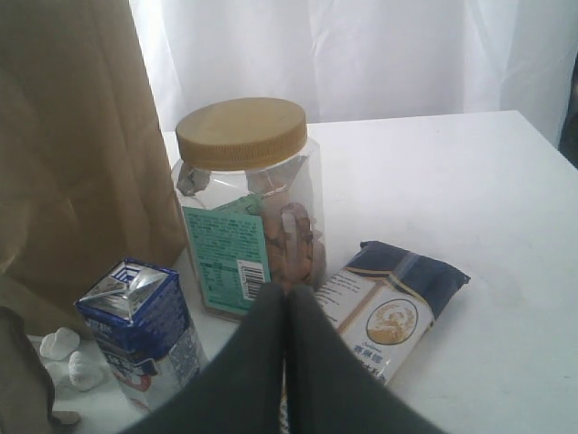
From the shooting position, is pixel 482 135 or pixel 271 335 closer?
pixel 271 335

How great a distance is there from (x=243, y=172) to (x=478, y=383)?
0.215 m

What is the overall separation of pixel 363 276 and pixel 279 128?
147 millimetres

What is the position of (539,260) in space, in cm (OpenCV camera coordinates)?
(22.6, 3.9, 41.5)

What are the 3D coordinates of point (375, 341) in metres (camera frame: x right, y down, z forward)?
(0.061, 0.087, 0.324)

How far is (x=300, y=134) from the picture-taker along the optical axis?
31.8 cm

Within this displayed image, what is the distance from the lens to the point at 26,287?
37.1 centimetres

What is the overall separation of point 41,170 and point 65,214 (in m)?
0.037

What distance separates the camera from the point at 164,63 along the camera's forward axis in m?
0.804

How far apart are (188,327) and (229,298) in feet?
0.286

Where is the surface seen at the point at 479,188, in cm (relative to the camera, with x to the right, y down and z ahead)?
(22.3, -3.4, 53.2)

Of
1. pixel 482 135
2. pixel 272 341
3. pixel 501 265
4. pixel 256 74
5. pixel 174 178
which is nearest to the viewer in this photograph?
pixel 272 341

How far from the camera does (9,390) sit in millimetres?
266

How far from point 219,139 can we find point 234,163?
2.0 cm

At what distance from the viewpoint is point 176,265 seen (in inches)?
18.10

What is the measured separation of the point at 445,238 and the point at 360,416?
41.7 centimetres

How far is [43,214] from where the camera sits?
1.101ft

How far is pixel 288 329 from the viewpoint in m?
0.097

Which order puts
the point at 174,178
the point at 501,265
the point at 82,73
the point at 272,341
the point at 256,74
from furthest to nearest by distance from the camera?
the point at 256,74 → the point at 501,265 → the point at 174,178 → the point at 82,73 → the point at 272,341

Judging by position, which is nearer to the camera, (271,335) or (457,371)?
(271,335)

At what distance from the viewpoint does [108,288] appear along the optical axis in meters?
0.274

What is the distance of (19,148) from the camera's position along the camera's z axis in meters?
0.304

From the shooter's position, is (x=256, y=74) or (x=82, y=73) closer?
(x=82, y=73)
